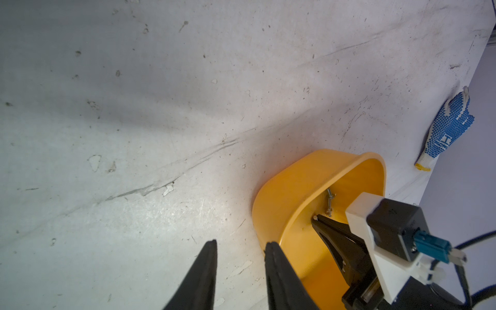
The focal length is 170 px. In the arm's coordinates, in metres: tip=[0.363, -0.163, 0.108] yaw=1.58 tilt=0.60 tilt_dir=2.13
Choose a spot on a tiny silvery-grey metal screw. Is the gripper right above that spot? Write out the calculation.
Tiny silvery-grey metal screw: at (331, 195)
Where the gripper would land: (199, 195)
Error right in the image: about 0.202 m
Error up in the image: about -0.041 m
Image right, in the arm's axes = (cos(yaw), sin(yaw)) = (cos(1.58), sin(1.58)) = (-0.009, 1.000)
Image up, in the arm's axes = (-sin(yaw), cos(yaw)) = (-1.000, -0.009)
Move = error right * image right + error up * image up = 0.202 * (-0.009, 1.000) + (-0.041) * (-1.000, -0.009) = (0.039, 0.202) m
New position = tip + move = (0.363, -0.163) + (0.039, 0.202) = (0.402, 0.039) m
Distance to move = sqrt(0.039^2 + 0.202^2) = 0.206 m
Lined up (within 0.02 m)? 0.206 >= 0.02, so no
